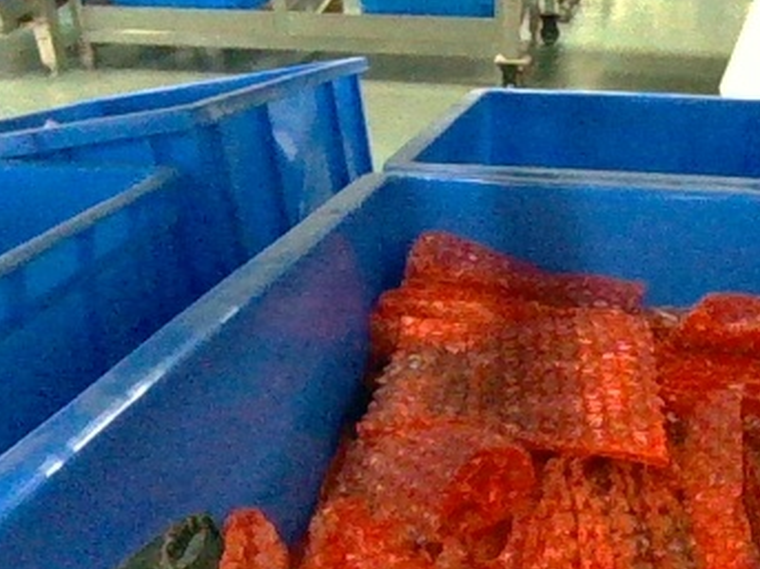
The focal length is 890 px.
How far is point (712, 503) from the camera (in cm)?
36.7
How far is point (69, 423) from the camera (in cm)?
24.5
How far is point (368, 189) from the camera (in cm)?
52.2
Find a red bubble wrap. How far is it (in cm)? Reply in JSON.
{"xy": [442, 260], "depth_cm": 52.4}
